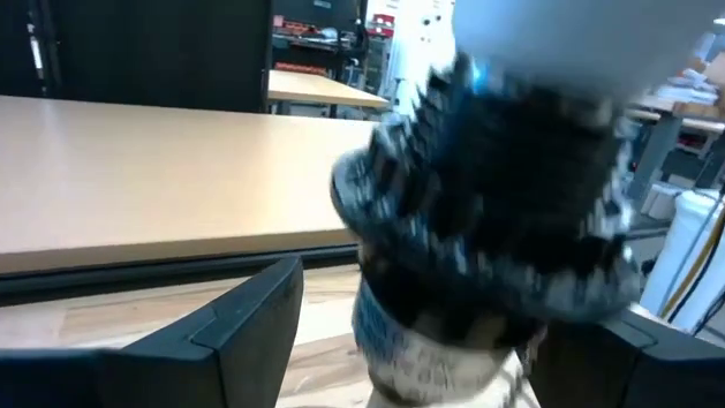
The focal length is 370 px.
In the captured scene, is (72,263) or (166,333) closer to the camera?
(166,333)

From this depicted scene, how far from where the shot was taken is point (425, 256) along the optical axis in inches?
2.50

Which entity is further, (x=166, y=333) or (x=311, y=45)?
(x=311, y=45)

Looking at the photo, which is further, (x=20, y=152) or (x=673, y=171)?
(x=673, y=171)

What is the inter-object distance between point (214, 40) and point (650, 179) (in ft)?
6.762

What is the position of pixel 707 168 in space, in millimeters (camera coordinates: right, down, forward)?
(1982, -202, 2104)

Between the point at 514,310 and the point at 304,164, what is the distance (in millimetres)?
693

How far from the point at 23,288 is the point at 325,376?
261 millimetres

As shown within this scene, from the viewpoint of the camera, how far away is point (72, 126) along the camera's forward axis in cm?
74.5

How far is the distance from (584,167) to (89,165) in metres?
0.685

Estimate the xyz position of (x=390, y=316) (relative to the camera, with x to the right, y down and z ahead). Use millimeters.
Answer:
(6, 22, 74)

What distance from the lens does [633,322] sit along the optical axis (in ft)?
0.217

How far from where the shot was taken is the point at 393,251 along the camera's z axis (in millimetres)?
65

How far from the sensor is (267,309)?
78 millimetres

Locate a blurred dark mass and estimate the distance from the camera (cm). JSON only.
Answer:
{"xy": [490, 216], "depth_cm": 6.3}

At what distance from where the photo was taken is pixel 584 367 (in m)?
0.069

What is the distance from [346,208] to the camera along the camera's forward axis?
7.1cm

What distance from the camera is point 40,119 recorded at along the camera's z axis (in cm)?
75.6
